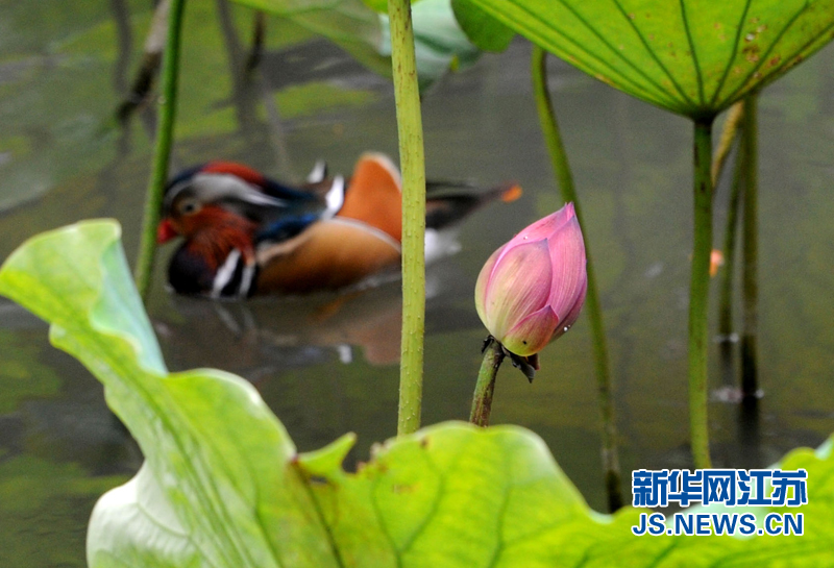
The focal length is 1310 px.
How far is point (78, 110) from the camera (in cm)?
183.6
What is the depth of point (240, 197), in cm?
154.9
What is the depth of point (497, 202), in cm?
158.4
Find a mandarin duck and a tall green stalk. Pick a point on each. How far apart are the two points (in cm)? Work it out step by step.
Mandarin duck: pixel (298, 228), depth ≈ 151.2 cm
Tall green stalk: pixel (593, 293), depth ≈ 99.9 cm
Gap across the image ≈ 28.0 cm
Depth gap = 151.2 - 99.9 = 51.3 cm
Distance = √(gap across the image² + depth gap²) = √(28.0² + 51.3²) = 58.4 cm
